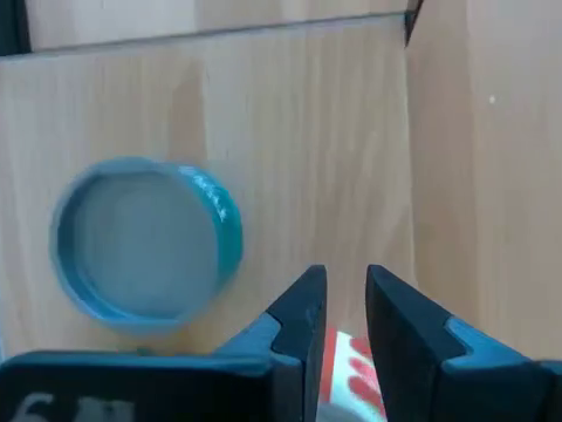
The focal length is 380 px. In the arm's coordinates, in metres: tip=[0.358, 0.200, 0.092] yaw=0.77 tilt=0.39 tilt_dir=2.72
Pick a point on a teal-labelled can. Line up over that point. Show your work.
Teal-labelled can: at (148, 227)
Spot straight below the gripper: (351, 261)
Error right in the image ≈ -0.081 m
Error up in the image ≈ 0.014 m
Image right, in the arm's axes = (cos(yaw), sin(yaw)) = (cos(0.77), sin(0.77)) = (0.718, 0.696)
Image up, in the arm's axes = (-sin(yaw), cos(yaw)) = (-0.696, 0.718)
Move = error right × image right + error up × image up = -0.081 × (0.718, 0.696) + 0.014 × (-0.696, 0.718) = (-0.068, -0.046) m
New position = tip + move = (0.358, 0.200) + (-0.068, -0.046) = (0.290, 0.154) m
Length of the move = √((-0.068)² + (-0.046)²) = 0.082 m
Lined up before the move (within 0.02 m)? 0.082 ≥ 0.02, so no
